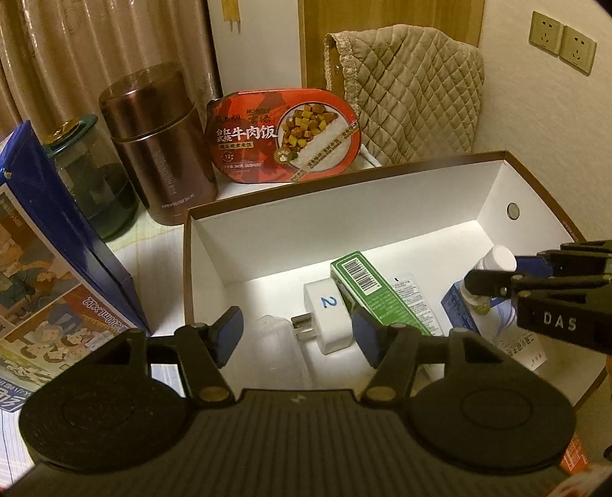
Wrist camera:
(1) From the camera's viewpoint, is the point at (354, 200) closer in than the point at (161, 358)? Yes or no?
Solution: no
(2) From the camera's viewpoint, is the point at (542, 199) closer in than the point at (216, 19)? Yes or no?
Solution: yes
(3) From the camera's viewpoint, is the point at (140, 29) closer in than the point at (253, 365)? Yes or no?
Solution: no
(4) How far from the point at (161, 358) is the point at (542, 199) in mm? Leave out the unit.
Solution: 340
(5) The point at (360, 296) is how far from the camera in mm? Leave out the unit.
Solution: 219
(6) Kindly provide the distance between the point at (140, 29) and the point at (253, 365). Report lengths in mm. Leave out the unit.
Solution: 1147
(7) Not the pixel distance, the real one: how far is the point at (354, 200) from the point at (216, 19) in mm? Leave out the unit.
Solution: 937
